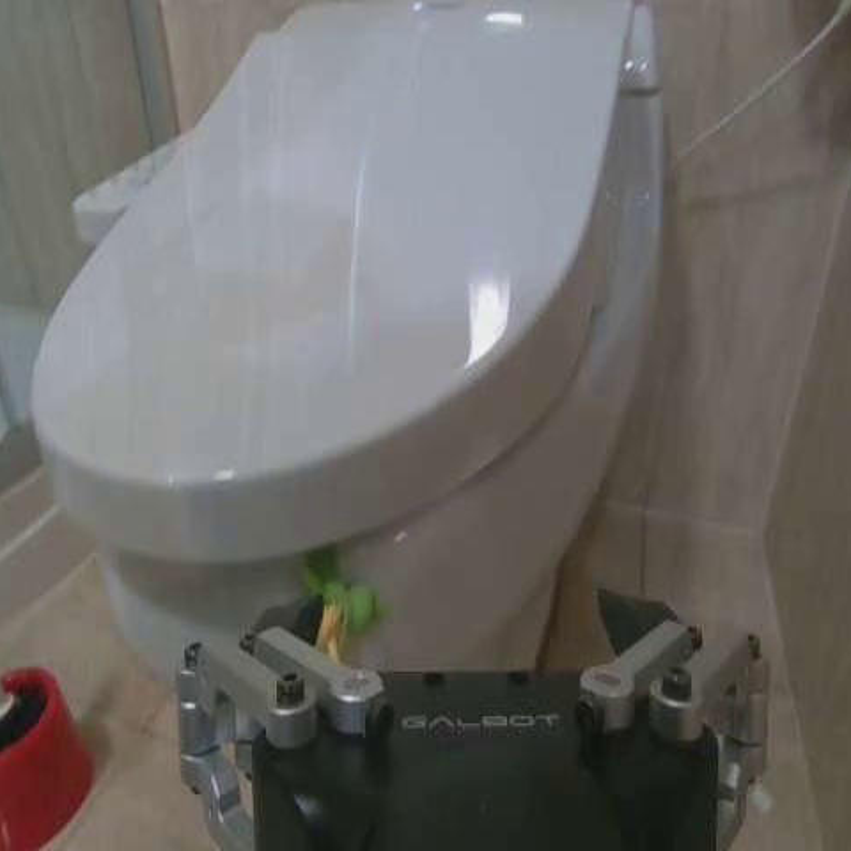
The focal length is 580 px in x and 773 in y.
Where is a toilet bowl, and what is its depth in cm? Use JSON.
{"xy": [355, 328], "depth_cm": 34.2}
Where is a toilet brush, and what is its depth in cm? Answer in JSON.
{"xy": [20, 757], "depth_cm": 58.2}
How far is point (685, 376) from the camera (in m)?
0.889
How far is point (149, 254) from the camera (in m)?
0.429
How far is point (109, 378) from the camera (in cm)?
32.7
